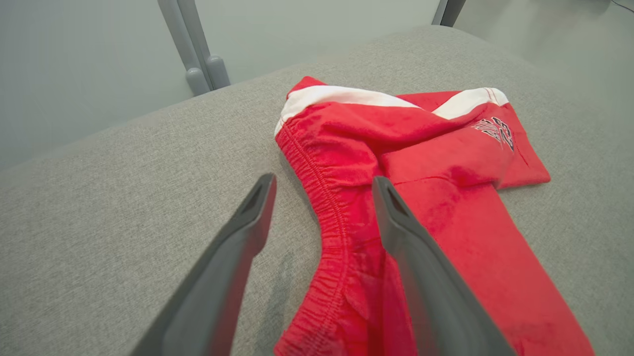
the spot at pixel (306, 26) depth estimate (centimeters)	63.2
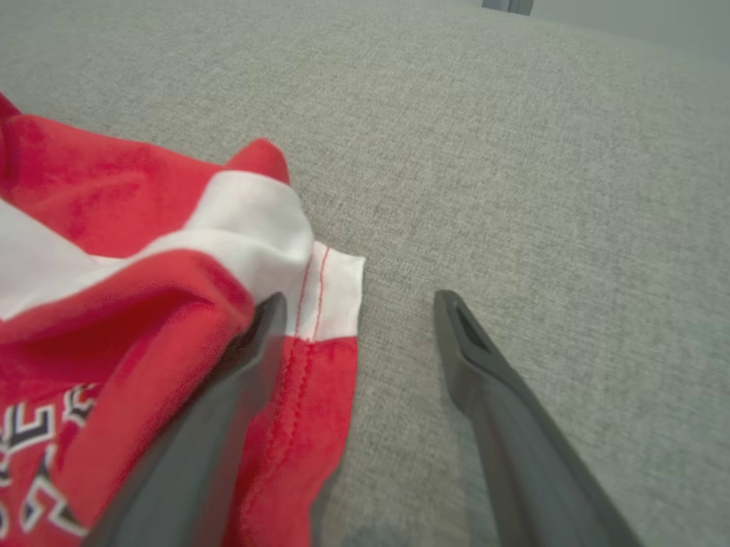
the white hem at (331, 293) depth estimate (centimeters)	10.2
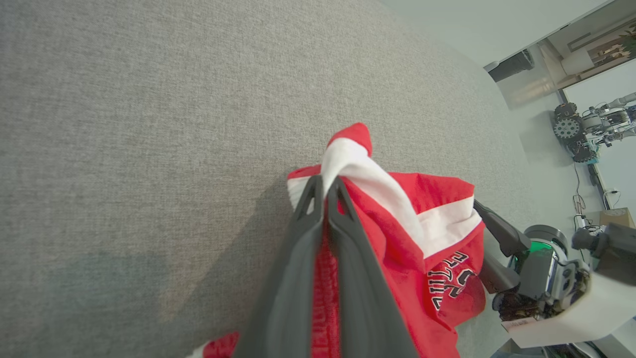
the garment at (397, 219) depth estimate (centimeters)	11.6
